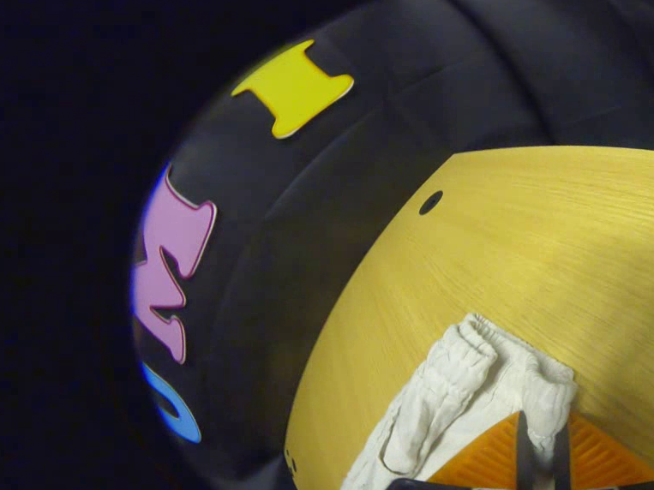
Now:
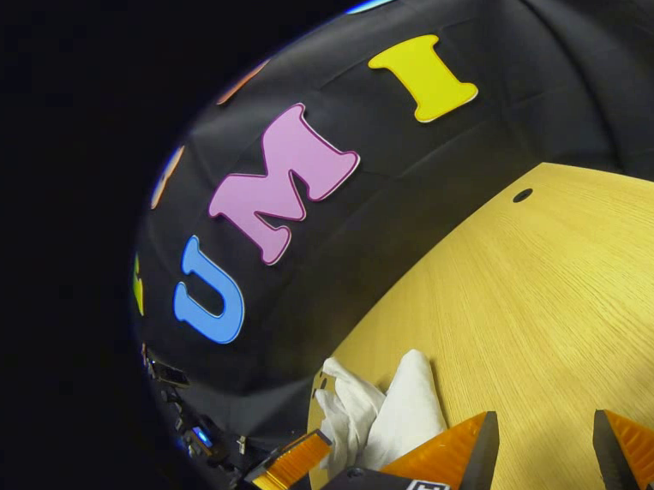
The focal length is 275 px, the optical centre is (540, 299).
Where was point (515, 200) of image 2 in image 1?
[422, 211]
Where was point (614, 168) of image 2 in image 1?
[548, 142]
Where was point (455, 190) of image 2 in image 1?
[344, 216]
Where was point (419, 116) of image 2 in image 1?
[277, 131]
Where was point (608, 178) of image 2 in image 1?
[546, 155]
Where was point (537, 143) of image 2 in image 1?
[442, 132]
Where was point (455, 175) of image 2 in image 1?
[340, 195]
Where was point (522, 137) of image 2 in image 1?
[418, 128]
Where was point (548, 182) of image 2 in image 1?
[462, 176]
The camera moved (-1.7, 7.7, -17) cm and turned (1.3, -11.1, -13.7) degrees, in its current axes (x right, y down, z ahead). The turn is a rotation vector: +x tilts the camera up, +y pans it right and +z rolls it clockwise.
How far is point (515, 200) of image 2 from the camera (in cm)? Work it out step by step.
Same point in image 1: (422, 211)
Lens distortion: too large to triangulate
Estimated depth ~ 61.0 cm
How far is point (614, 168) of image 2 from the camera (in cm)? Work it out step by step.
Same point in image 1: (548, 142)
Lens distortion: too large to triangulate
Estimated depth ~ 68.0 cm
